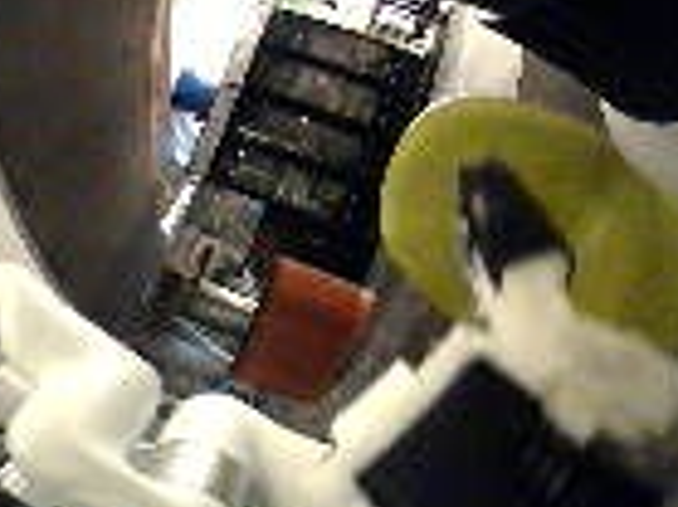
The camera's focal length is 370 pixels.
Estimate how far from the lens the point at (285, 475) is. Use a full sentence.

Seen from the camera, the point at (285, 475) lies at a depth of 0.31 meters.

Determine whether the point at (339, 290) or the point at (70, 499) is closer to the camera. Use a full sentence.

Comparing the point at (339, 290) with the point at (70, 499), the nearer to the camera is the point at (70, 499).

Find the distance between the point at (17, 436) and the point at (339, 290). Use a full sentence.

As the crow flies, the point at (17, 436) to the point at (339, 290) is 2.60 meters.

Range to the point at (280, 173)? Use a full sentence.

The estimated depth of the point at (280, 173) from the camera is 3.66 meters.

